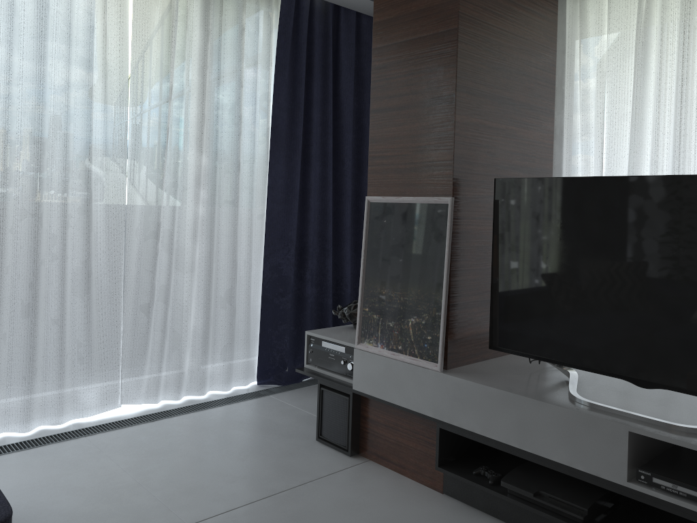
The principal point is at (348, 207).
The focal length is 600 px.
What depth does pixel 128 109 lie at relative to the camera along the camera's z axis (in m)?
3.46

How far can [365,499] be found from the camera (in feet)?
7.79

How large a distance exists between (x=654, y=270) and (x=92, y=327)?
2626mm

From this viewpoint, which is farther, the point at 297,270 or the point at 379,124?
the point at 297,270

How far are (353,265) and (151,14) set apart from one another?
2169mm

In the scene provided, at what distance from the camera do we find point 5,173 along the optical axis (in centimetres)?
284

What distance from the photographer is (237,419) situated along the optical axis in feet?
10.6

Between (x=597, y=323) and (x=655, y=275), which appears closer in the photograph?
(x=655, y=275)

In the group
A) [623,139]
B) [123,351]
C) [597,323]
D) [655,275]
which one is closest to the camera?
[655,275]

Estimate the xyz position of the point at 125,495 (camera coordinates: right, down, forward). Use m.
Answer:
(-0.87, 1.12, 2.34)

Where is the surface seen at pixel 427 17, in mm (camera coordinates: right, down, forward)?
(336, -813, 2568)

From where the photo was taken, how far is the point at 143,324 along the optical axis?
3.30 metres

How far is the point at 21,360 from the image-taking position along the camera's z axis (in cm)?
291

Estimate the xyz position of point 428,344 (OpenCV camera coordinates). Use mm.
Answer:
(328, 563, 2468)

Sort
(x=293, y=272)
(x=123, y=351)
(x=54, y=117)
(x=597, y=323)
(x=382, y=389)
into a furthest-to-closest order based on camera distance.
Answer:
(x=293, y=272) > (x=123, y=351) > (x=54, y=117) > (x=382, y=389) > (x=597, y=323)

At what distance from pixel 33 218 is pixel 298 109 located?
174 centimetres

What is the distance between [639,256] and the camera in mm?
2041

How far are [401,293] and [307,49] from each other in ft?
7.00

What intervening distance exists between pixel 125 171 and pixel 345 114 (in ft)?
5.28

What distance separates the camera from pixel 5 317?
2.87m

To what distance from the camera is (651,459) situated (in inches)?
78.0

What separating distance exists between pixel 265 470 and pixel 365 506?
1.67 feet

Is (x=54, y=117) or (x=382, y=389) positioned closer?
(x=382, y=389)
